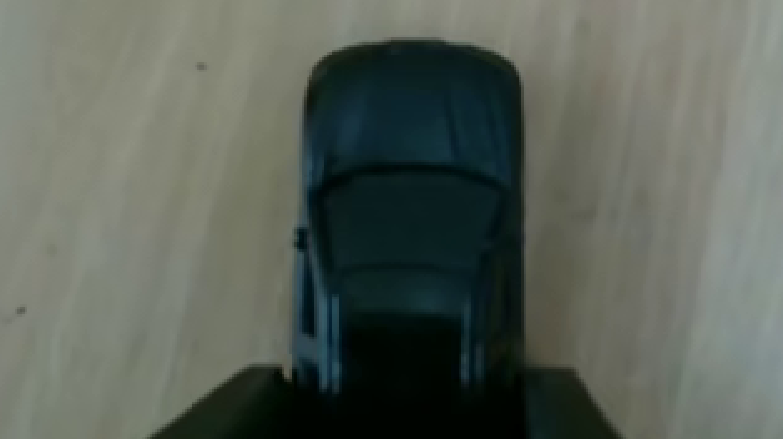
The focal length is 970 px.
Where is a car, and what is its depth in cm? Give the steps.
Location: (407, 235)
Edge pixels: (295, 329), (522, 329)
Size in the image = 522 - 295 = 227 px
True size: about 2.5 cm
Distance = focal length * true size / size in the image = 970 * 2.5 / 227 = 10.7 cm
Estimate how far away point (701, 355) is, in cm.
12.9
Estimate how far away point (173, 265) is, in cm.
12.8
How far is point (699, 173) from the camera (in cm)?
13.2
